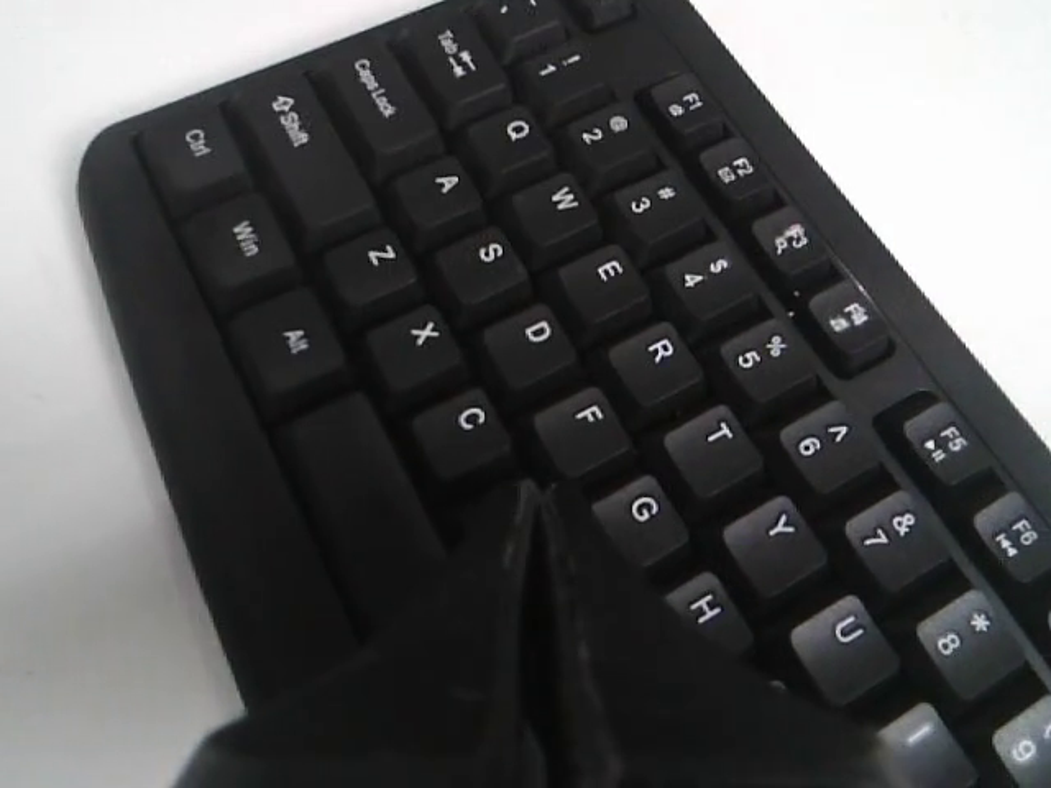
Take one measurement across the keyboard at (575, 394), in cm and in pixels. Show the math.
Physical span ≈ 16.5 cm
Endpoints: (137, 394), (1002, 394)
Span in pixels = 1002 − 137 = 865 px
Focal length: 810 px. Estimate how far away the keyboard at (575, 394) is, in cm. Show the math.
Distance from the camera = focal length × physical span ÷ span in pixels = 810 × 16.5 ÷ 865 = 15.5 cm
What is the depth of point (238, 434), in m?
0.147
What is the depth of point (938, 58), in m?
0.222
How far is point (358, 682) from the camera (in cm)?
6.5
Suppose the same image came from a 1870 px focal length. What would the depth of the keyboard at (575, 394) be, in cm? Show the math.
Distance from the camera = focal length × physical span ÷ span in pixels = 1870 × 16.5 ÷ 865 = 35.7 cm
